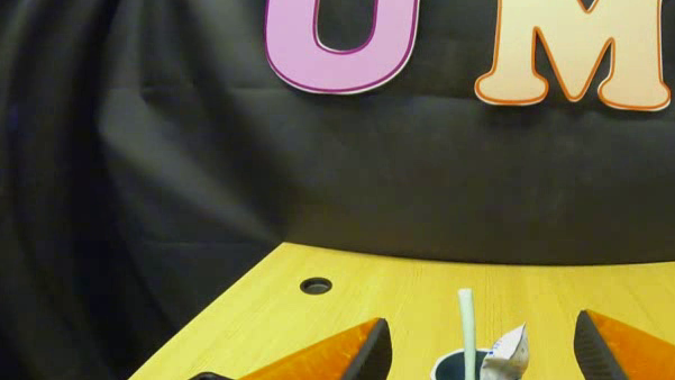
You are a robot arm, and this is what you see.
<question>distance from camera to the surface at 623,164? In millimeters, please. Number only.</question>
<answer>447</answer>
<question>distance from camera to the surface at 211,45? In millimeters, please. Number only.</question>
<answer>609</answer>
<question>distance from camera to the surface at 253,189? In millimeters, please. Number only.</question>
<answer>684</answer>
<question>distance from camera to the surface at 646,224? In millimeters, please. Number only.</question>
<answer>461</answer>
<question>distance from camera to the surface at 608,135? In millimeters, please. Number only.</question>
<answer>443</answer>
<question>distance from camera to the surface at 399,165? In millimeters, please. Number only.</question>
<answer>574</answer>
